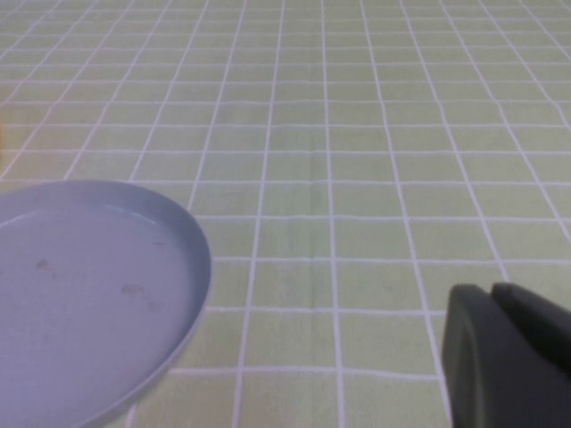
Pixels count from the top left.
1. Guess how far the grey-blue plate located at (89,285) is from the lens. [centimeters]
31.6
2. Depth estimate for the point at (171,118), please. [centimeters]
48.0
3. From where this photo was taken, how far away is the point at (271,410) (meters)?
0.253
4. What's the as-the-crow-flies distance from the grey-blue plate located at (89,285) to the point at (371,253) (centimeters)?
16.9
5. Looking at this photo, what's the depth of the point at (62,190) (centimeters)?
36.7
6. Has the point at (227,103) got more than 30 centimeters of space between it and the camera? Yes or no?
yes
